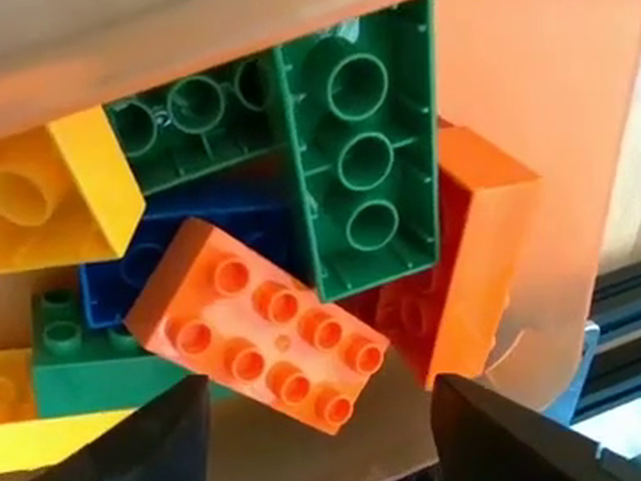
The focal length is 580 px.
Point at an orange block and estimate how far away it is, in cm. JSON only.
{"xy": [226, 316], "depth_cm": 13.7}
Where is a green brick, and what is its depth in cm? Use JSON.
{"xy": [96, 373], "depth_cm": 14.8}
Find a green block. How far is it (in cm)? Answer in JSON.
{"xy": [348, 73], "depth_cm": 11.8}
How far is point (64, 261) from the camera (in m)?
0.117
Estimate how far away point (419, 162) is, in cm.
12.7
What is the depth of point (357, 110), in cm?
11.7
